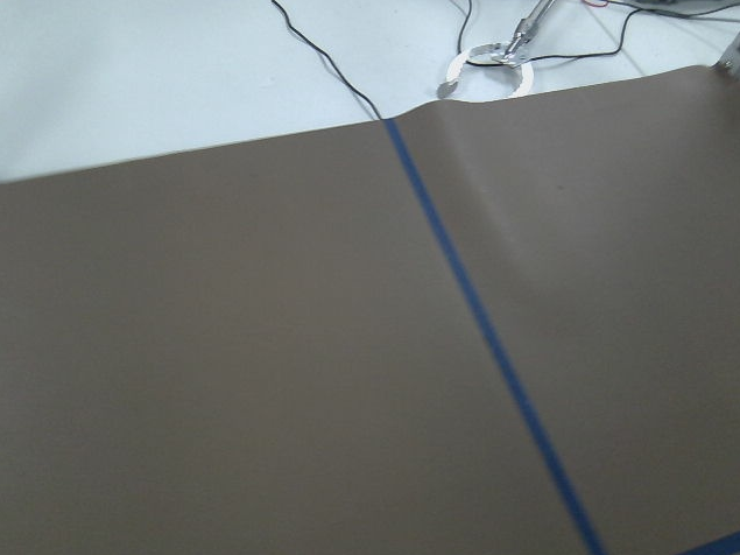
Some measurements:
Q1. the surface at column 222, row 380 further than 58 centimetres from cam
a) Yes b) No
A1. b) No

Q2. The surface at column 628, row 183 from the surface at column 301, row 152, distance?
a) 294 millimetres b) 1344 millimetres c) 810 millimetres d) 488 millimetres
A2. a) 294 millimetres

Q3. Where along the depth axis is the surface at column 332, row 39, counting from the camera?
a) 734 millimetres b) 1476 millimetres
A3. a) 734 millimetres

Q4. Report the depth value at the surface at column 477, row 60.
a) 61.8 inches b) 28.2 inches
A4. b) 28.2 inches

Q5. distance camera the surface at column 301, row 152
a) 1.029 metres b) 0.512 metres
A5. b) 0.512 metres

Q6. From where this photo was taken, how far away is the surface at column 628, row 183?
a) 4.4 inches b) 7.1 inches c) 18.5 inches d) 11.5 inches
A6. c) 18.5 inches

